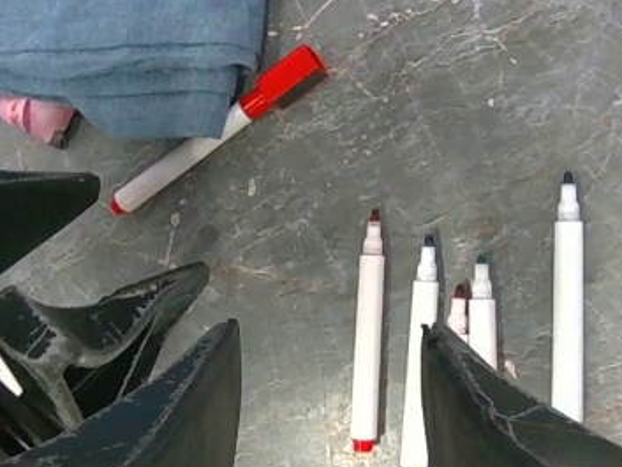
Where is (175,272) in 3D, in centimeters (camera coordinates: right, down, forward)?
(-4.6, 1.3, 23.4)

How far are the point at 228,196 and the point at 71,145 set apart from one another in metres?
0.081

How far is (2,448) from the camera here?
17.0cm

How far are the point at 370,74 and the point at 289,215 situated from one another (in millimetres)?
61

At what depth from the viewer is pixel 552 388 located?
0.227 meters

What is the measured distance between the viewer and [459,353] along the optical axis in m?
0.121

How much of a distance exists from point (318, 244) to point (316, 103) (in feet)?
0.175

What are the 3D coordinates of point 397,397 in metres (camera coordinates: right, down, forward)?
(0.031, 0.060, 0.247)

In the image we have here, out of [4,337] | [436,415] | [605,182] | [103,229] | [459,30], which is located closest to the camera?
[436,415]

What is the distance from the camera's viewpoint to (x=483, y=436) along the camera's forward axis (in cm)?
8.5

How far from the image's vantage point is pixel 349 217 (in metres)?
0.257

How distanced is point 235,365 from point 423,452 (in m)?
0.131

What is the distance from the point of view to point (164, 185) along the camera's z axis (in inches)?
11.08

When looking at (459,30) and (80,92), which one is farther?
(80,92)

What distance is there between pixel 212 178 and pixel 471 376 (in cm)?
18.8

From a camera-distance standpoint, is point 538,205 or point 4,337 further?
point 538,205

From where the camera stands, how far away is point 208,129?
0.256 metres

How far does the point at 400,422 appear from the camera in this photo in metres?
0.246

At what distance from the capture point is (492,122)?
0.239 metres

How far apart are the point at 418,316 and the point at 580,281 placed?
2.17 inches

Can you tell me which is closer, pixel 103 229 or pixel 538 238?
pixel 538 238

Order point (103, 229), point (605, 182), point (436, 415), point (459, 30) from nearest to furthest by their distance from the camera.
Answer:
1. point (436, 415)
2. point (605, 182)
3. point (459, 30)
4. point (103, 229)

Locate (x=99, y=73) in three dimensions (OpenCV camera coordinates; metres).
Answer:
(-0.078, -0.059, 0.260)
